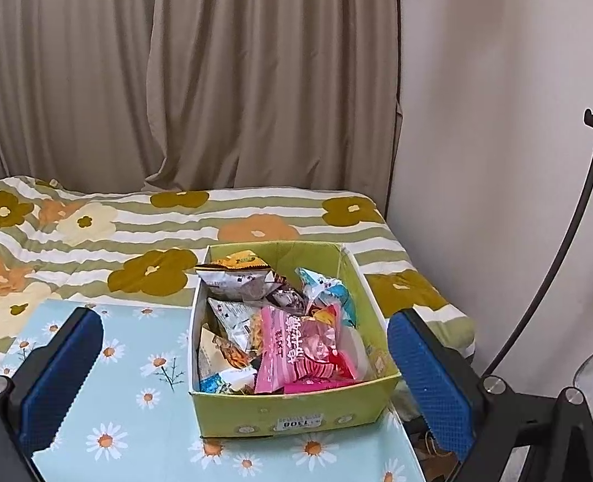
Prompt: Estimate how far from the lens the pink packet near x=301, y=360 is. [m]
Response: 0.356 metres, roughly.

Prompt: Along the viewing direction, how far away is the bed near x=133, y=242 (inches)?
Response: Roughly 44.2 inches.

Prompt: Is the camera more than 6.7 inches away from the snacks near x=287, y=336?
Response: Yes

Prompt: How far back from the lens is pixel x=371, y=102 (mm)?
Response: 1553 millimetres, roughly.

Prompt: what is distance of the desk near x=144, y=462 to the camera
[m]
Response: Looks like 0.326 metres.

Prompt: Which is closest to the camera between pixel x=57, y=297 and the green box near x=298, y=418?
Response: The green box near x=298, y=418 is closer to the camera.

